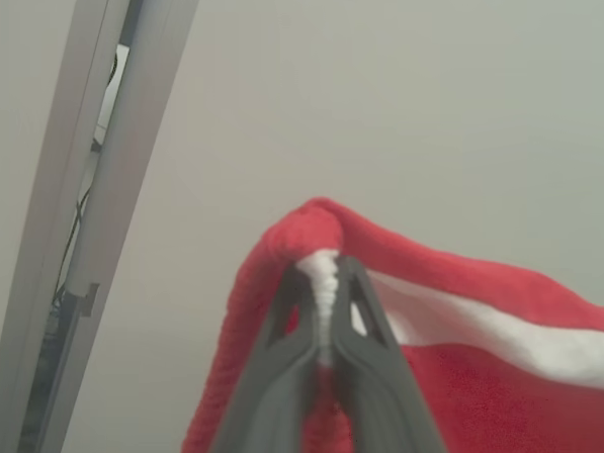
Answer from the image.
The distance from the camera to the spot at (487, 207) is 57.2 centimetres.
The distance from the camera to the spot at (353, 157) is 46.0 centimetres.
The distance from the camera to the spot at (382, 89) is 43.7 centimetres.
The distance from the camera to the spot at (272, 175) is 43.3 centimetres.
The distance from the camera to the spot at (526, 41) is 48.4 centimetres.
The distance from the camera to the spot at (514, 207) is 59.4 centimetres.
